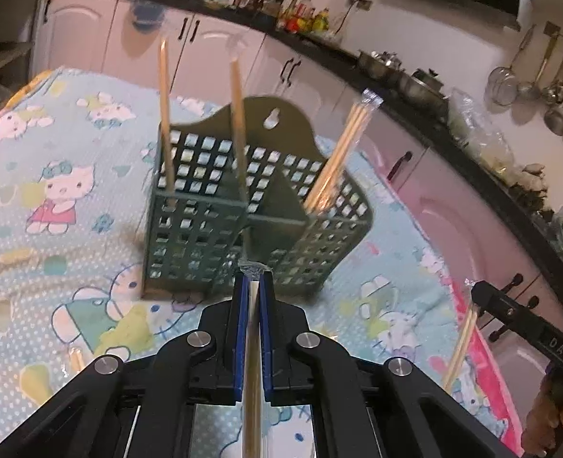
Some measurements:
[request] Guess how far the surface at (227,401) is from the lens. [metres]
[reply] 0.065 m
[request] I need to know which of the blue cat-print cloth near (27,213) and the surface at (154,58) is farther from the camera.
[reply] the surface at (154,58)
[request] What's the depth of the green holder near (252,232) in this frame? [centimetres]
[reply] 21.7 cm
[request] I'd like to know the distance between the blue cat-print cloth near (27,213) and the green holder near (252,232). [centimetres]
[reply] 22.4 cm
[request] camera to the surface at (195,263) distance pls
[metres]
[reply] 0.223 m
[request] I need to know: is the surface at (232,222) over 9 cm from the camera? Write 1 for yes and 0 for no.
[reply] 1
